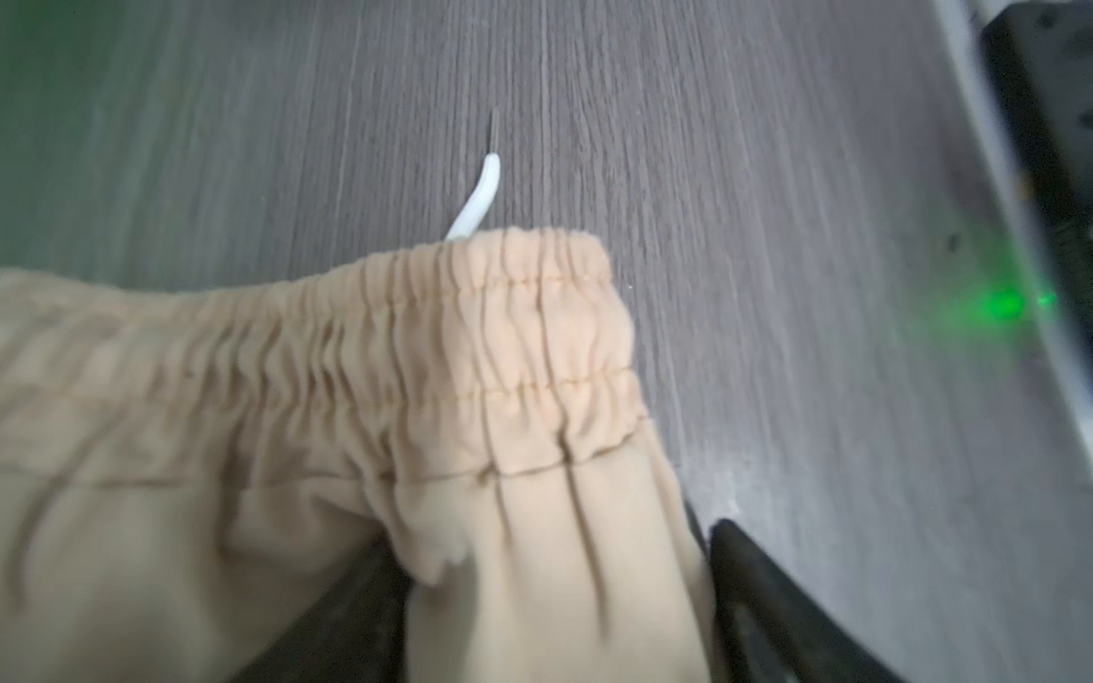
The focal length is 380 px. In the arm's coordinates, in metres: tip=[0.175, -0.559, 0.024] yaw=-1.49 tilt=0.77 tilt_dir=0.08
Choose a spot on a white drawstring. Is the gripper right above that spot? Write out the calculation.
White drawstring: pixel (476, 201)
Where the gripper would land: (555, 549)
Gap right in the image: about -0.024 m
Gap up in the image: about 0.094 m
Image right, in the arm's axes = (cos(yaw), sin(yaw)) = (cos(-1.49), sin(-1.49)) = (0.081, -0.997)
Image up, in the arm's axes = (-sin(yaw), cos(yaw)) = (0.997, 0.081)
Move = gap right * image right + gap up * image up = -0.024 * (0.081, -0.997) + 0.094 * (0.997, 0.081) = (0.092, 0.032) m
Goal = tip + move = (0.175, -0.559) + (0.092, 0.032) = (0.267, -0.527) m
Distance to move = sqrt(0.092^2 + 0.032^2) = 0.097 m
Lined up (within 0.02 m)? 0.097 >= 0.02, so no
